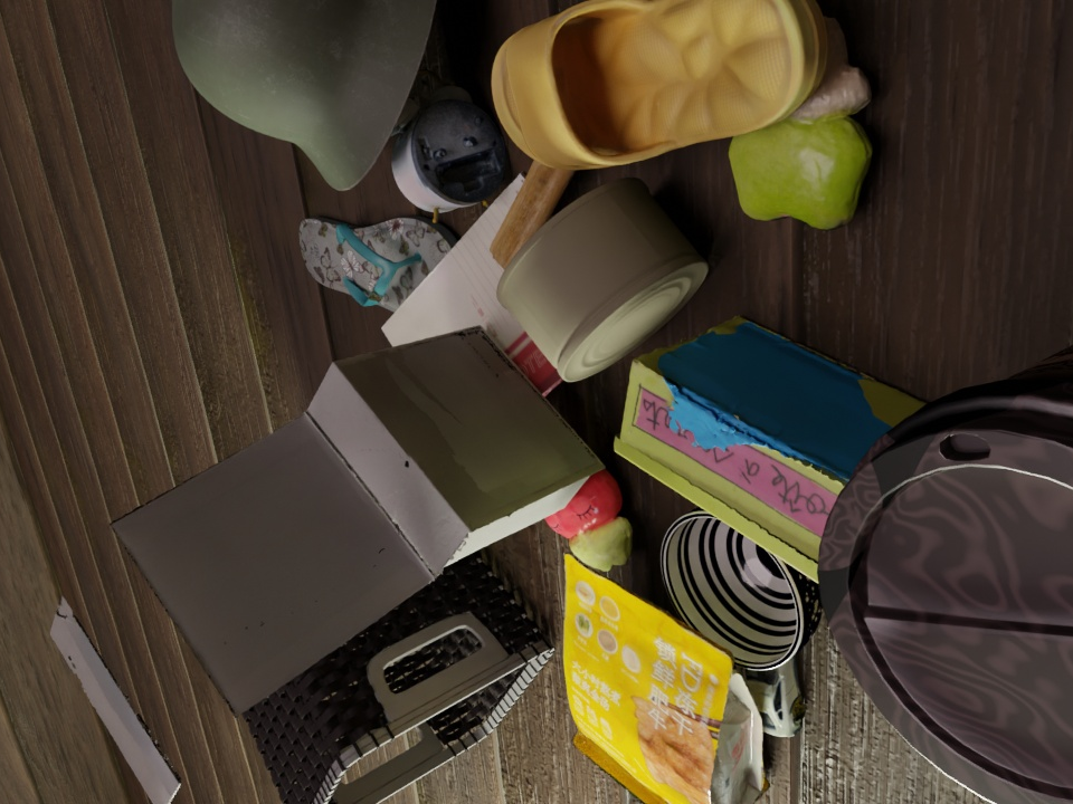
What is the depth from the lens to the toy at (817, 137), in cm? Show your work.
Edges: (828, 18), (828, 230)
Physical size parallel to the image plane ≈ 12.3 cm
Apparent size = 230 - 18 = 212 px
Focal length ≈ 1030 px
Depth = focal length × physical size / apparent size = 1030 × 12.3 / 212 = 59.8 cm
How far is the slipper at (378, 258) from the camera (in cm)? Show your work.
Edges: (299, 240), (456, 240)
Physical size parallel to the image plane ≈ 15.2 cm
Apparent size = 456 - 299 = 157 px
Depth = focal length × physical size / apparent size = 1030 × 15.2 / 157 = 99.7 cm
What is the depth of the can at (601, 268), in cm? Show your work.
Edges: (528, 336), (671, 220)
Physical size parallel to the image plane ≈ 12.5 cm
Apparent size = √((671 - 528)² + (336 - 220)²) = 184 px
Depth = focal length × physical size / apparent size = 1030 × 12.5 / 184 = 70.0 cm
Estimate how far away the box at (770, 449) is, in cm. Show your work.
Edges: (634, 359), (843, 489)
Physical size parallel to the image plane ≈ 14.8 cm
Apparent size = √((843 - 634)² + (489 - 359)²) = 246 px
Depth = focal length × physical size / apparent size = 1030 × 14.8 / 246 = 62.0 cm
